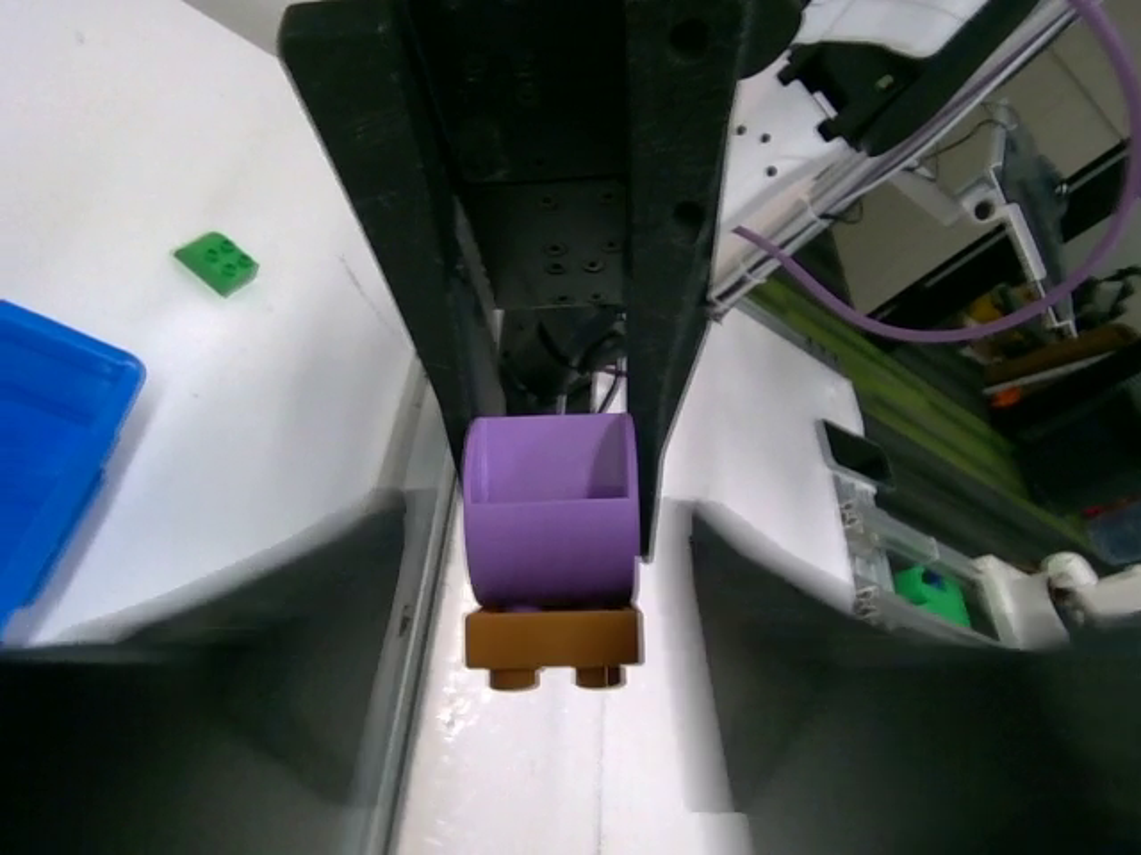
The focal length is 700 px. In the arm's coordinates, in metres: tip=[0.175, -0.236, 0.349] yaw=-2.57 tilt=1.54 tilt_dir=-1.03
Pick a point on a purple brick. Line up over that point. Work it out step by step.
Purple brick: at (551, 504)
Where the gripper would land: (542, 512)
Offset right in the picture: about -0.009 m
Offset up in the picture: about -0.010 m
Picture right, in the arm's axes = (cos(yaw), sin(yaw)) = (cos(-2.57), sin(-2.57)) = (-0.841, -0.541)
Picture up, in the arm's axes = (-sin(yaw), cos(yaw)) = (0.541, -0.841)
Move = offset right * picture right + offset up * picture up = -0.009 * (-0.841, -0.541) + (-0.010) * (0.541, -0.841) = (0.002, 0.013) m
Goal = tip + move = (0.175, -0.236) + (0.002, 0.013) = (0.177, -0.223) m
Length of the move = sqrt(0.002^2 + 0.013^2) = 0.013 m
Already lined up (within 0.02 m)? 0.013 < 0.02, so yes
